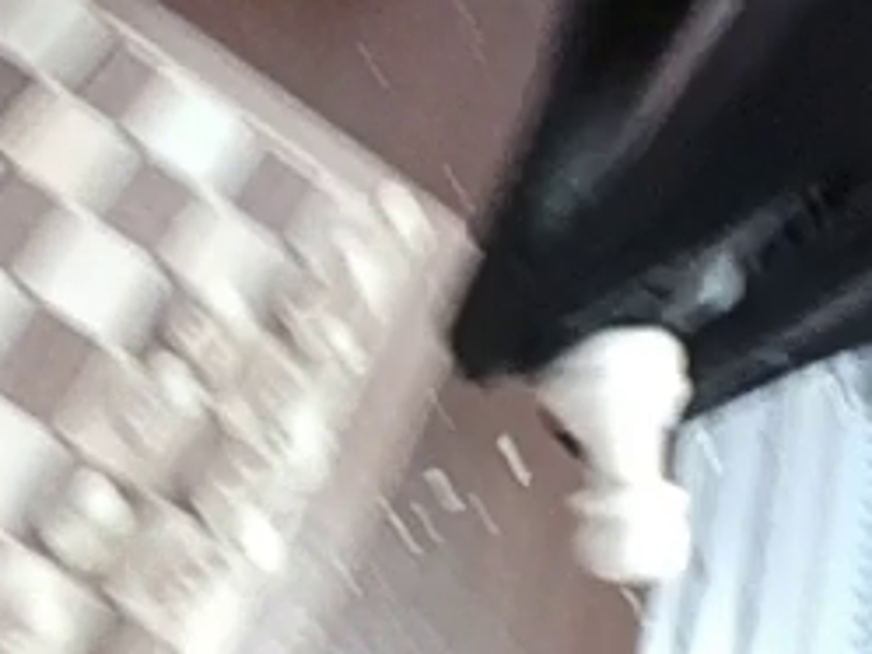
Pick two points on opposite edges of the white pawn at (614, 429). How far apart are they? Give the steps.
Actual size ≈ 2.9 cm
Endpoints: (613, 330), (618, 582)
Size in pixels = √((618 - 613)² + (582 - 330)²) = 252 px
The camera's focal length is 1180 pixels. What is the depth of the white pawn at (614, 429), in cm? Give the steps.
Distance from the camera = focal length × actual size / size in pixels = 1180 × 2.9 / 252 = 13.6 cm
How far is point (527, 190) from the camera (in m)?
0.14
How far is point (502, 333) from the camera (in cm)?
13.1
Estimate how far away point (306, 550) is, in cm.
31.8
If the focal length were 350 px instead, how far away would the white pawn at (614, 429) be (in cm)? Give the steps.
Distance from the camera = focal length × actual size / size in pixels = 350 × 2.9 / 252 = 4.0 cm
